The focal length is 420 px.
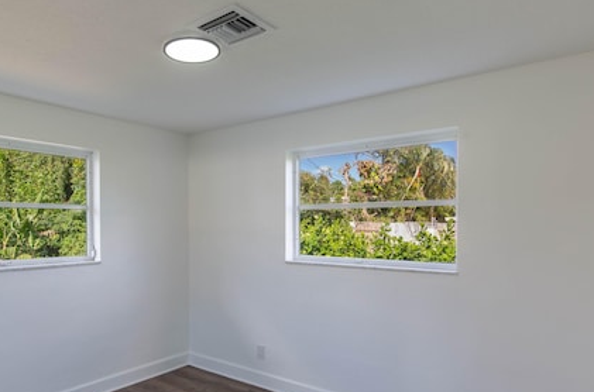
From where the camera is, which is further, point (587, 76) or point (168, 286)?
point (168, 286)

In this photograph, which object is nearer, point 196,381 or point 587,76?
point 587,76

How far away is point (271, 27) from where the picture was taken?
2086 mm

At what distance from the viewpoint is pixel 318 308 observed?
3.38 meters

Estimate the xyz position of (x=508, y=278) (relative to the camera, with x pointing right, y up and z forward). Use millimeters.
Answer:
(1253, -511, 2702)

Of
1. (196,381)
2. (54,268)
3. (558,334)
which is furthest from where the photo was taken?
(196,381)

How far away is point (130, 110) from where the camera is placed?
3.35 m

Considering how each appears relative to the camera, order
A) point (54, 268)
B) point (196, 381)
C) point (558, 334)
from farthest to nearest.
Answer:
point (196, 381) → point (54, 268) → point (558, 334)

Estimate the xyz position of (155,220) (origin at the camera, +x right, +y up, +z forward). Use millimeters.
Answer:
(-1367, -240, 3914)

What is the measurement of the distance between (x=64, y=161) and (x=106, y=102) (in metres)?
0.67

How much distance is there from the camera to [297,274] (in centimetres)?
352

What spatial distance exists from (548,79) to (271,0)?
1.73 metres

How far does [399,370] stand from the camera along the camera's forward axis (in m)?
2.99

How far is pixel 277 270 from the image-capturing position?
11.9 feet

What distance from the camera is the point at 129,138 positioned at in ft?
12.2

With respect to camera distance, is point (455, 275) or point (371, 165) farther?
point (371, 165)

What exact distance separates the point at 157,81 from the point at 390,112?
1.63 m

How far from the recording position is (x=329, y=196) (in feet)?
11.8

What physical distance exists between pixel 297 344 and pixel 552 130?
230 cm

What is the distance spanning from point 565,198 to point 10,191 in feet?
12.0

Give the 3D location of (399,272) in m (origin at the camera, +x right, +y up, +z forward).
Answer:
(0.71, -0.55, 3.06)

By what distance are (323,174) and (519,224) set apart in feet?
4.84

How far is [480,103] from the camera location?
2868 millimetres
